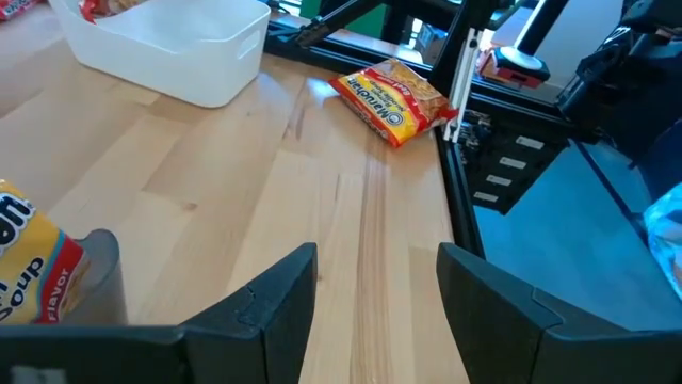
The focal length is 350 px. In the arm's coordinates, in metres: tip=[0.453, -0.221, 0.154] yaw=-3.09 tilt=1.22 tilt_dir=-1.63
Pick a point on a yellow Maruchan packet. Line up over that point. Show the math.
Yellow Maruchan packet: pixel (44, 259)
Where the gripper would land: below the image
Error right in the image ≈ -0.126 m
Error up in the image ≈ 0.024 m
Image right, in the arm's axes = (cos(yaw), sin(yaw)) = (cos(-3.09), sin(-3.09)) = (-0.999, -0.052)
Image up, in the arm's axes = (-sin(yaw), cos(yaw)) = (0.052, -0.999)
Move = error right * image right + error up * image up = -0.126 * (-0.999, -0.052) + 0.024 * (0.052, -0.999) = (0.127, -0.017) m
New position = tip + move = (0.453, -0.221) + (0.127, -0.017) = (0.580, -0.238) m
Length of the move = sqrt(0.127^2 + (-0.017)^2) = 0.128 m
Lined up already (within 0.02 m)? 0.128 >= 0.02, so no
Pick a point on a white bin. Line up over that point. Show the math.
White bin: pixel (147, 49)
Where the gripper would land: below the image
Error right in the image ≈ -0.196 m
Error up in the image ≈ 0.293 m
Image right, in the arm's axes = (cos(yaw), sin(yaw)) = (cos(-3.09), sin(-3.09)) = (-0.999, -0.052)
Image up, in the arm's axes = (-sin(yaw), cos(yaw)) = (0.052, -0.999)
Move = error right * image right + error up * image up = -0.196 * (-0.999, -0.052) + 0.293 * (0.052, -0.999) = (0.211, -0.283) m
New position = tip + move = (0.453, -0.221) + (0.211, -0.283) = (0.664, -0.504) m
Length of the move = sqrt(0.211^2 + (-0.283)^2) = 0.353 m
Lined up already (within 0.02 m)? 0.353 >= 0.02, so no
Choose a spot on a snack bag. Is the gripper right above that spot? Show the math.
Snack bag: pixel (389, 95)
Where the gripper would land: below the image
Error right in the image ≈ 0.074 m
Error up in the image ≈ 0.346 m
Image right, in the arm's axes = (cos(yaw), sin(yaw)) = (cos(-3.09), sin(-3.09)) = (-0.999, -0.052)
Image up, in the arm's axes = (-sin(yaw), cos(yaw)) = (0.052, -0.999)
Move = error right * image right + error up * image up = 0.074 * (-0.999, -0.052) + 0.346 * (0.052, -0.999) = (-0.056, -0.350) m
New position = tip + move = (0.453, -0.221) + (-0.056, -0.350) = (0.397, -0.571) m
Length of the move = sqrt((-0.056)^2 + (-0.350)^2) = 0.354 m
Lined up (within 0.02 m)? 0.354 >= 0.02, so no
